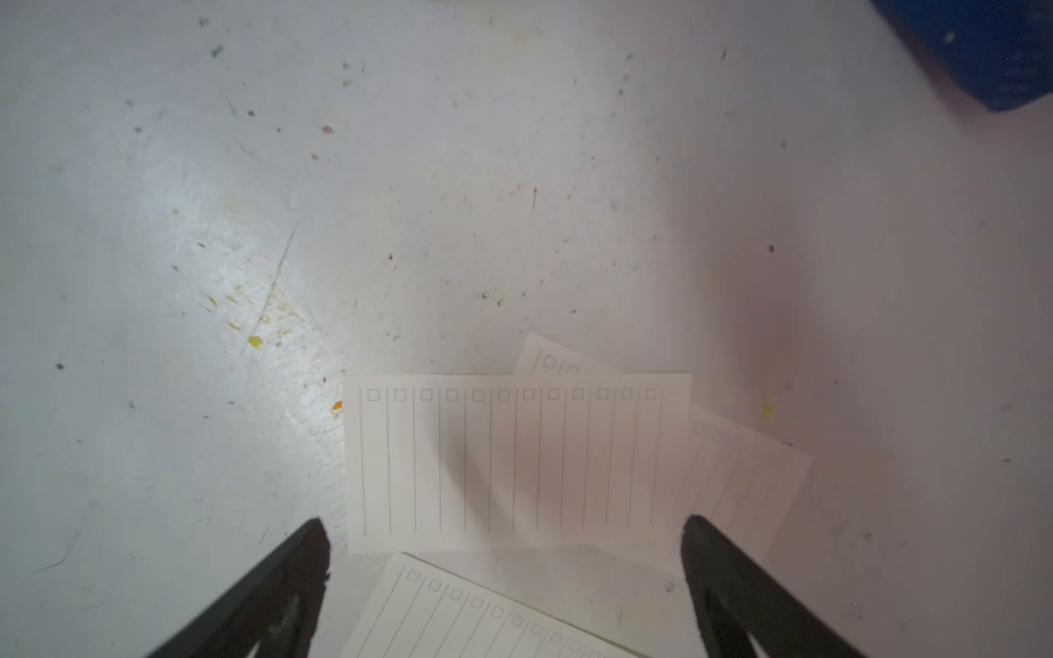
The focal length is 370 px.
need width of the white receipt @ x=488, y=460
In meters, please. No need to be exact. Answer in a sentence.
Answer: I'd put it at 0.07 m.
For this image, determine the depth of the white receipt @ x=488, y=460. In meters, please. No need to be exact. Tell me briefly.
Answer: Approximately 0.15 m.
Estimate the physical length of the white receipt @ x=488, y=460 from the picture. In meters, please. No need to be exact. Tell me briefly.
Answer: About 0.14 m.
